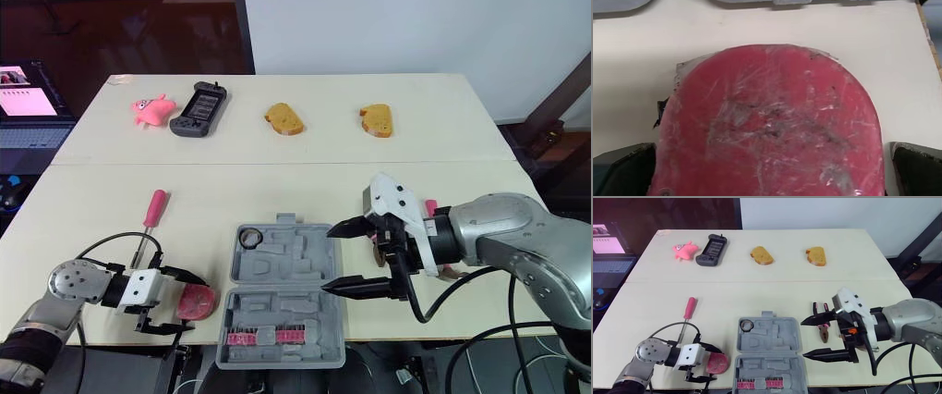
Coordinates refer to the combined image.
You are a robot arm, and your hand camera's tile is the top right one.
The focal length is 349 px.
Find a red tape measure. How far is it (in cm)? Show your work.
Location: (764, 155)
Edges: (658, 146), (882, 154)
Size in the image = √((882 − 658)² + (154 − 146)²) = 224 px
Actual size ≈ 5.5 cm
Distance from the camera = focal length × actual size / size in the image = 349 × 5.5 / 224 = 8.6 cm
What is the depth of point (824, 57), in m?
0.09
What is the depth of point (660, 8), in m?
0.12
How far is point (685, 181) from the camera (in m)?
0.08
